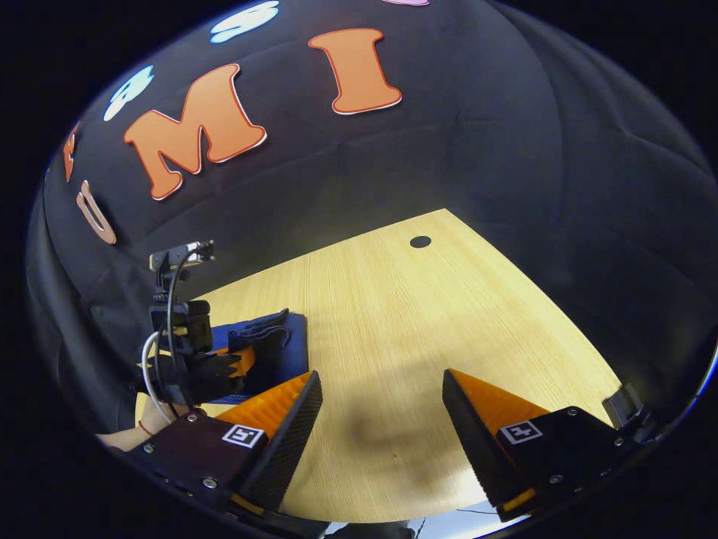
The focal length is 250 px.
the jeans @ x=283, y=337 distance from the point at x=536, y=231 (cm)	74.2
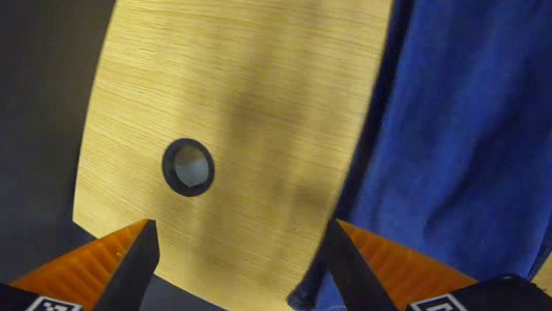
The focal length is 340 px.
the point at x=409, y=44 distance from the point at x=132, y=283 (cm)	24.0
